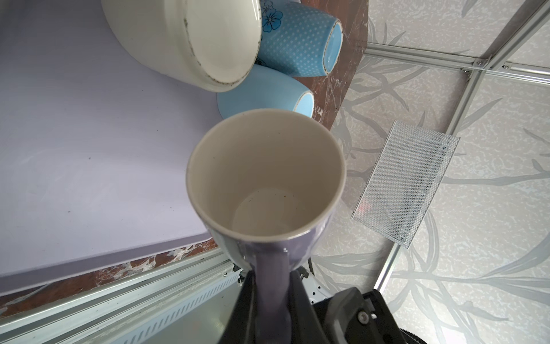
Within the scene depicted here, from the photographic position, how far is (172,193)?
0.243 metres

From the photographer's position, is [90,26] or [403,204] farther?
[403,204]

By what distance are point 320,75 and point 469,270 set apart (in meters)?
0.776

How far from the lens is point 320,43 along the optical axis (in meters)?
0.210

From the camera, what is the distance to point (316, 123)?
0.119 meters

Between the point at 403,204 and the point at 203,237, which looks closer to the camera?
the point at 203,237

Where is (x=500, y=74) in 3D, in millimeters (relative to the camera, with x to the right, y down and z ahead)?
(722, -288, 615)

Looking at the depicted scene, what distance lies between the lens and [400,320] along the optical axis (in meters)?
0.665

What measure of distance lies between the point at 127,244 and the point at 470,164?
91.6 cm

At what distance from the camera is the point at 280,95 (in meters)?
0.212

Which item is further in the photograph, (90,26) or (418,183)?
(418,183)

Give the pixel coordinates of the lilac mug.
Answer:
(267, 179)

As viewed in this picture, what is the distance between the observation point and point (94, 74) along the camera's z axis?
14.3 centimetres

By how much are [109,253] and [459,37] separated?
0.965 metres

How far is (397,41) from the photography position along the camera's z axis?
711 millimetres

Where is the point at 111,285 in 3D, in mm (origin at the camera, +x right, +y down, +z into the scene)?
(-190, 124, 224)

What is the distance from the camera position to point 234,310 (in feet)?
0.206

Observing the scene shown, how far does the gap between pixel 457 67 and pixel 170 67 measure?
0.912 metres
